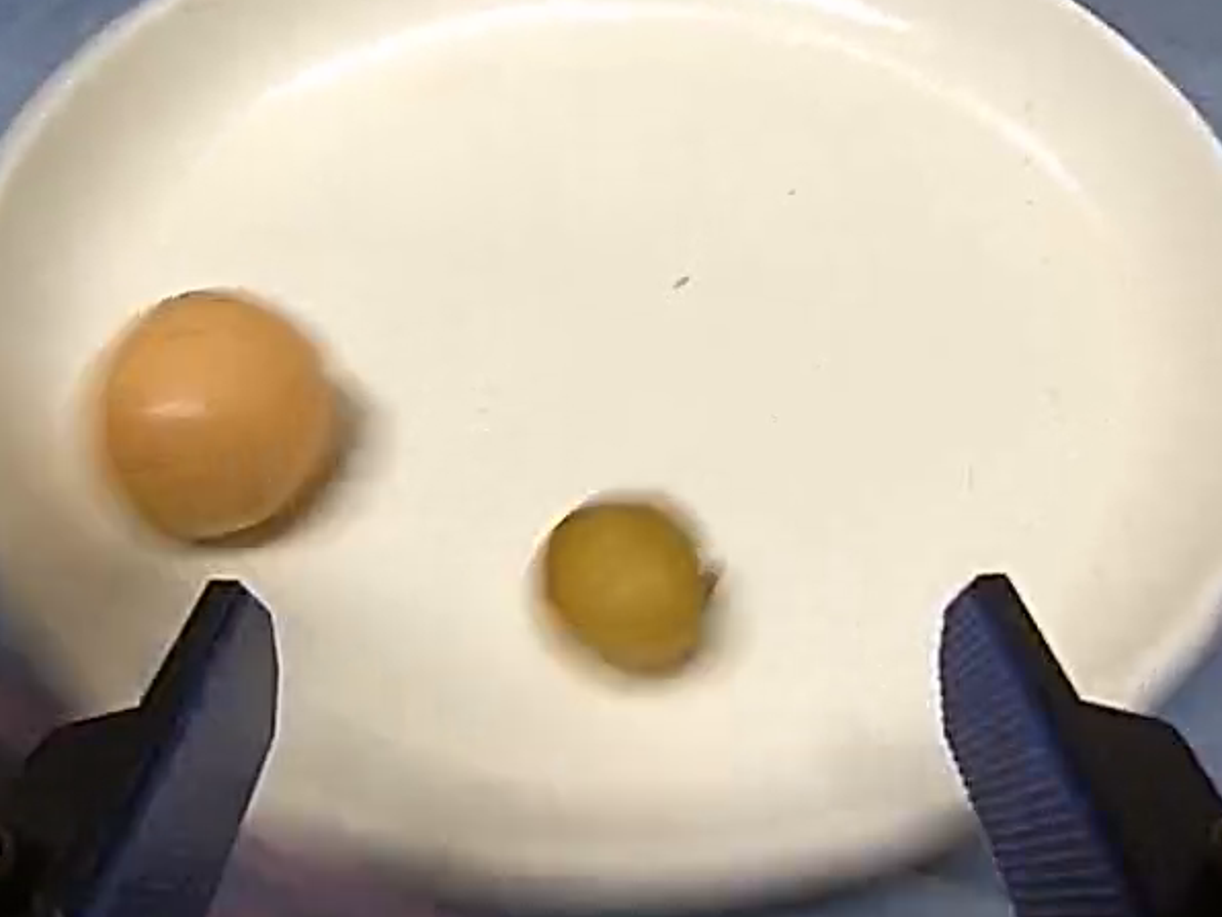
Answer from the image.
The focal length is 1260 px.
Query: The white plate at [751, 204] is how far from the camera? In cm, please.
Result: Approximately 26.9 centimeters.
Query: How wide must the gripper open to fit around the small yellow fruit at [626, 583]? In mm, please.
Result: Probably around 26 millimeters.
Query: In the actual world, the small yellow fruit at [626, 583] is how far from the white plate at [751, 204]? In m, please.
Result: Around 0.114 meters.
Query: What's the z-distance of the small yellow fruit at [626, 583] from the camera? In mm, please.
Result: Its depth is about 176 millimeters.
